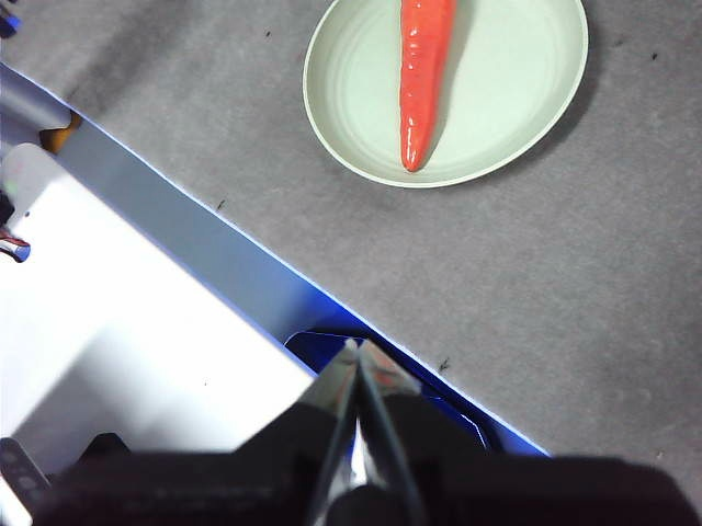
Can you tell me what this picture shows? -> A gripper is held over a grey surface where a long red object that looks like a chili or carrot lies on a pale green plate, with a bright white surface at the lower left.
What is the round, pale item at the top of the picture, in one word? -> Plate
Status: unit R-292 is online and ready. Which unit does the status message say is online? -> The unit that is online is R-292.
quick check: the point at x=407, y=437 or the point at x=34, y=65 closer to cam? -> The point at x=407, y=437
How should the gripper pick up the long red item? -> Close the jaws gently across its narrow width, near the middle, and lift it straight up.
Estimate how far from the lens the point located at x=122, y=341 is. -> Around 0.40 m
The point at x=98, y=435 and the point located at x=122, y=341: distance? -> Around 0.07 m
Distance from the point at x=404, y=207 to the point at x=34, y=65? -> Around 0.43 m
